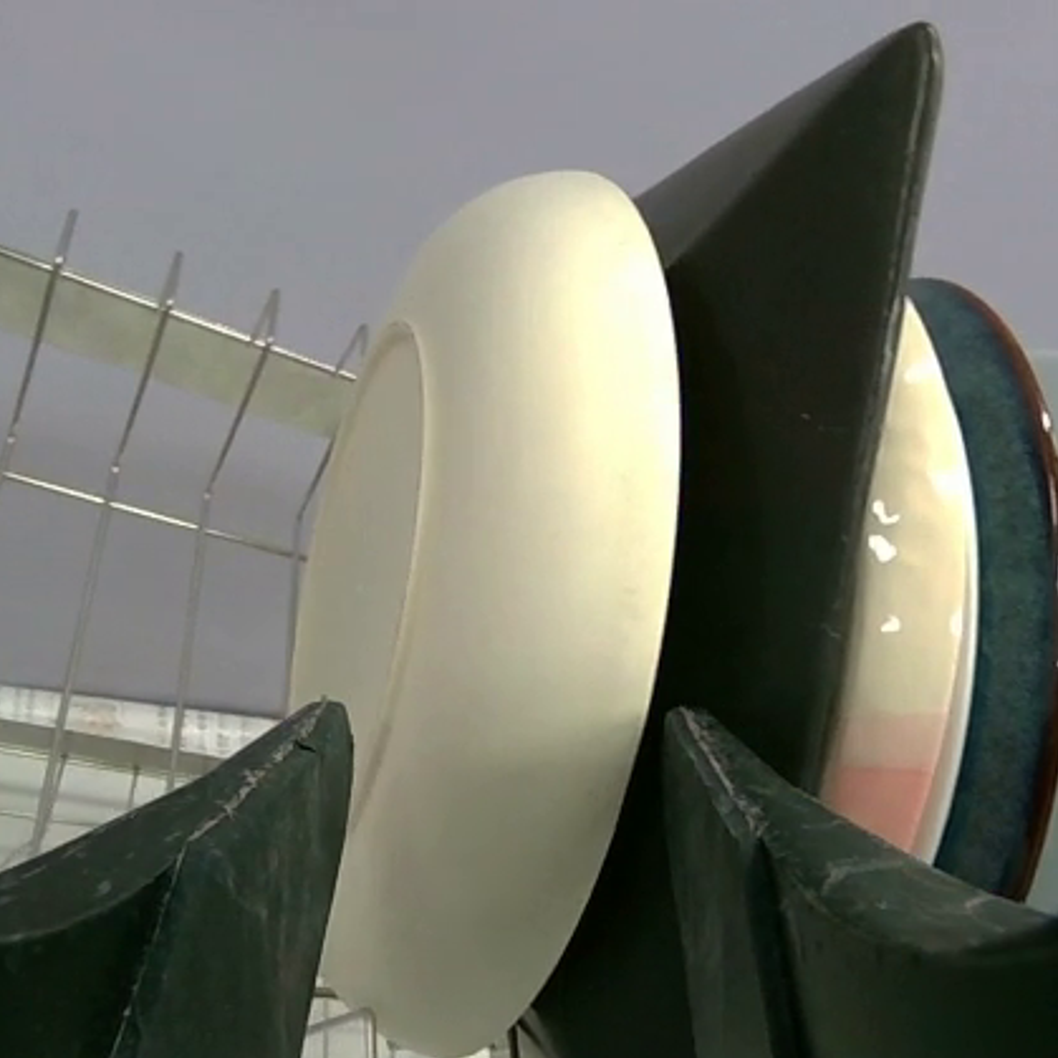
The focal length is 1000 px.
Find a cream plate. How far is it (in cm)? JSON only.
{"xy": [488, 569], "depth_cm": 14.8}
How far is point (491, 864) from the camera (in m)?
0.15
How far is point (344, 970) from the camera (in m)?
0.18
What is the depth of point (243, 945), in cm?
9.7
